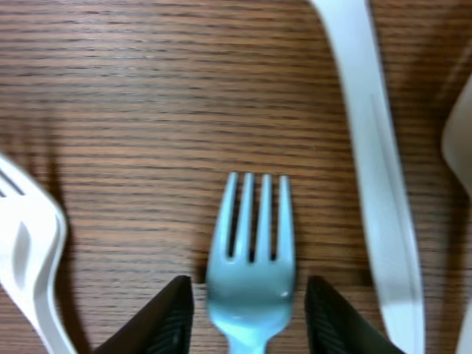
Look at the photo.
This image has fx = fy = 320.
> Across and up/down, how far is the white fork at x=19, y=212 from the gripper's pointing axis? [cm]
Left 6.9 cm, up 2.1 cm
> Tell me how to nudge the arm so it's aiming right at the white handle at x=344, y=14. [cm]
Right 2.3 cm, up 7.4 cm
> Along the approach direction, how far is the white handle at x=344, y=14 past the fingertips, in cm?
Approximately 1.5 cm
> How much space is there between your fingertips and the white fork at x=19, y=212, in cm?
Approximately 7.3 cm
